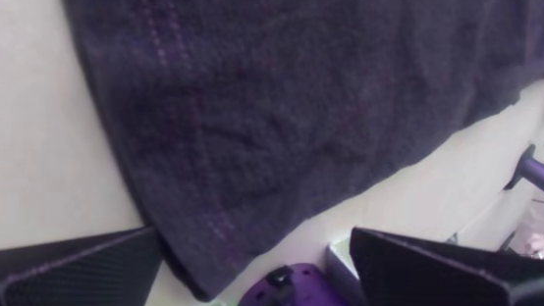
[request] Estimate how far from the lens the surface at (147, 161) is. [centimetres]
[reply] 10.3 cm
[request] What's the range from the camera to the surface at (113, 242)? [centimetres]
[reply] 7.5 cm
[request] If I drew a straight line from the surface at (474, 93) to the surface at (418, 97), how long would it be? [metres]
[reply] 0.064 m
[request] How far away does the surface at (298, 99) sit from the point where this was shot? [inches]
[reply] 4.8 in
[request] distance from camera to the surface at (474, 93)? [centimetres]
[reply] 18.8 cm
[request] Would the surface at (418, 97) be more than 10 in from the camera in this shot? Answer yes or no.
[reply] no
